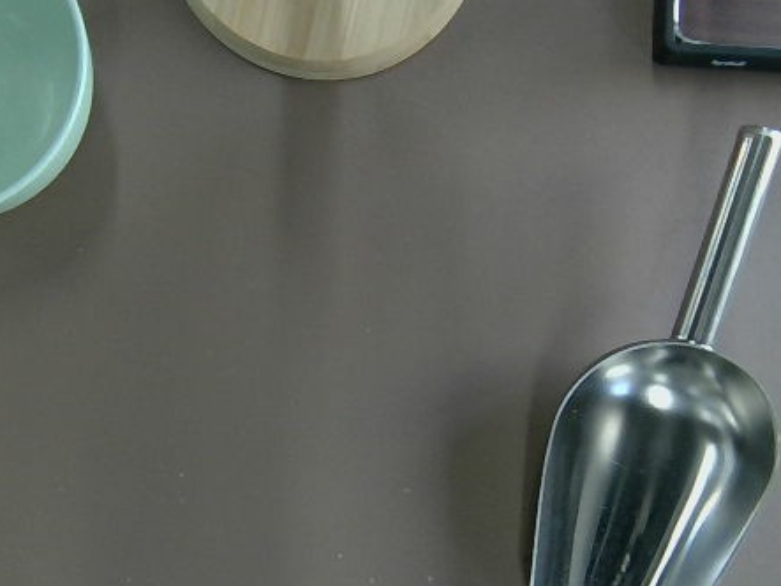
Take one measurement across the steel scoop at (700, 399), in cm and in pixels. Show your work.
Physical size ≈ 8.0 cm
Edges: (607, 354), (777, 436)
Size in pixels = √((777 − 607)² + (436 − 354)²) = 189 px
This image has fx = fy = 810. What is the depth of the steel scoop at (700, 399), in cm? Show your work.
Distance = focal length × physical size ÷ size in pixels = 810 × 8.0 ÷ 189 = 34.3 cm
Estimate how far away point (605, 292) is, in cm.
38.5
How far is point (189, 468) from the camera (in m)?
0.380
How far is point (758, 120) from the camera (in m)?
0.390
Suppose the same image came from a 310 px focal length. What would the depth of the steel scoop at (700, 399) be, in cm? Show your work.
Distance = focal length × physical size ÷ size in pixels = 310 × 8.0 ÷ 189 = 13.1 cm
